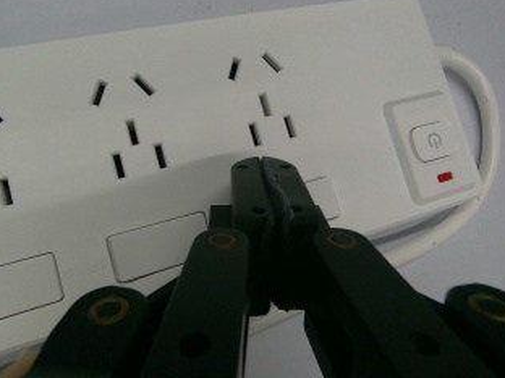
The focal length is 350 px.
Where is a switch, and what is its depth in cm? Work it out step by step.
Pixel: (432, 142)
Edges: (428, 125), (436, 158)
Apparent size = √((436 - 428)² + (158 - 125)²) = 34 px
Actual size ≈ 1.2 cm
Depth = focal length × actual size / apparent size = 350 × 1.2 / 34 = 12.4 cm
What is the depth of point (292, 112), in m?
0.119
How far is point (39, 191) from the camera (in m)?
0.100
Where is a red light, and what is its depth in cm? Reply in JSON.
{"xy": [444, 176], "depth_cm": 12.4}
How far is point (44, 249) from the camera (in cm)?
9.8
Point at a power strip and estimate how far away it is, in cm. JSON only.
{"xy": [73, 139], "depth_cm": 10.4}
